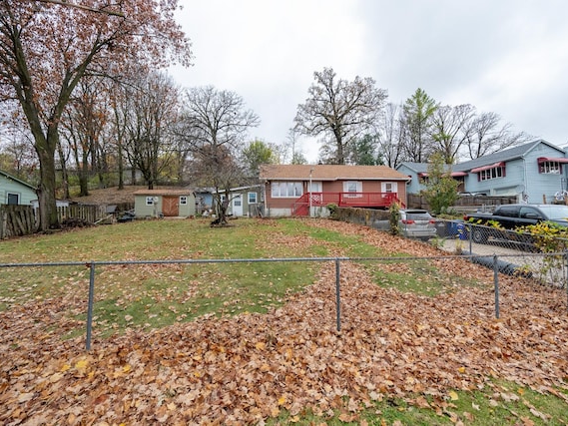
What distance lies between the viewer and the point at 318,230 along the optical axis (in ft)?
45.3

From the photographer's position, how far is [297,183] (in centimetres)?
2419

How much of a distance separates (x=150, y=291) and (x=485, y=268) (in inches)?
373

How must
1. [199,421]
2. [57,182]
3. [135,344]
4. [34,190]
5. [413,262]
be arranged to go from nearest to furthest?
[199,421]
[135,344]
[413,262]
[34,190]
[57,182]

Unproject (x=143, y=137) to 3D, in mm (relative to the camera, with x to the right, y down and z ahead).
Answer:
(-16825, -9085, 31173)

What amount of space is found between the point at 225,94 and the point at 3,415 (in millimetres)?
33868

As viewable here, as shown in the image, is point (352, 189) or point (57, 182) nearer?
point (352, 189)

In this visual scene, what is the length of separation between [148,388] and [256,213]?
20891 millimetres

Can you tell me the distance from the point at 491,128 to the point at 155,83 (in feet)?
150

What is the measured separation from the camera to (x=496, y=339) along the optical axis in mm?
4102

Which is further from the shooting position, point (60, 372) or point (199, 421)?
point (60, 372)

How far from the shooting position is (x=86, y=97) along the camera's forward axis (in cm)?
1573

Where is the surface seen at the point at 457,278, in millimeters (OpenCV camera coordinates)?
(4796, 1816, 7149)

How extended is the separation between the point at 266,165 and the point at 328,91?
16.2 m

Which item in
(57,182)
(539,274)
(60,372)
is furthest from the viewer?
(57,182)

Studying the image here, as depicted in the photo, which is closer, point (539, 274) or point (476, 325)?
point (476, 325)

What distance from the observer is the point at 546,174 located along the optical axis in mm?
23996

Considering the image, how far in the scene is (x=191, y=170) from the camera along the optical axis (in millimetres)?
29623

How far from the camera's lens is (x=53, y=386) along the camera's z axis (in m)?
3.08

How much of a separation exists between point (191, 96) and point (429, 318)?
34.3 metres

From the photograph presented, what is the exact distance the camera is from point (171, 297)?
5585 mm

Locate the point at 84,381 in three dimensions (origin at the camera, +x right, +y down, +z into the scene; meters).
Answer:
(-2.42, 2.04, 3.16)

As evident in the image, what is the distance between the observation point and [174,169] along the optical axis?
3819 cm
